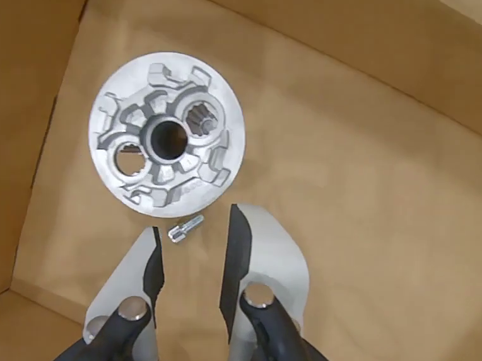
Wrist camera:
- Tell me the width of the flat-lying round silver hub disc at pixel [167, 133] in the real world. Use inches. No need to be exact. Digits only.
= 2
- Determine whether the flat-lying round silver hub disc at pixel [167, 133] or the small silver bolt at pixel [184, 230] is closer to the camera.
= flat-lying round silver hub disc
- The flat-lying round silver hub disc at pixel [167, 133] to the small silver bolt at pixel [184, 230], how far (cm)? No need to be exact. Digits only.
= 7
